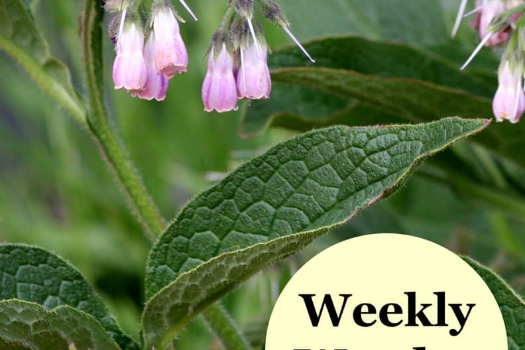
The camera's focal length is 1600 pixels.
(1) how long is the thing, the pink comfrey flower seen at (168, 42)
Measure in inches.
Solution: 0.6 inches
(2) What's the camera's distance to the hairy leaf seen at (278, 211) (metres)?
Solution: 0.321 metres
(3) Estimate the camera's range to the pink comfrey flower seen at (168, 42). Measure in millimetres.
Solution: 336 millimetres
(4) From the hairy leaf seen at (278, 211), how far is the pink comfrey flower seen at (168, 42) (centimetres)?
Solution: 4.3 centimetres
